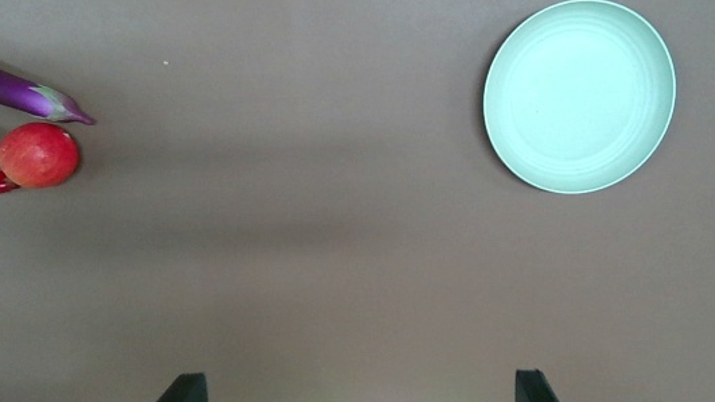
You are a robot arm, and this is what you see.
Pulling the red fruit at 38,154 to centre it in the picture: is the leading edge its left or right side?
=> right
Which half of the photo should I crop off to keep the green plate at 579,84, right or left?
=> left
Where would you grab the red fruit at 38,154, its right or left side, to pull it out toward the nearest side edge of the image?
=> left
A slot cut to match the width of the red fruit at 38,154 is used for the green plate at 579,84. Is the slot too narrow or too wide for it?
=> too narrow
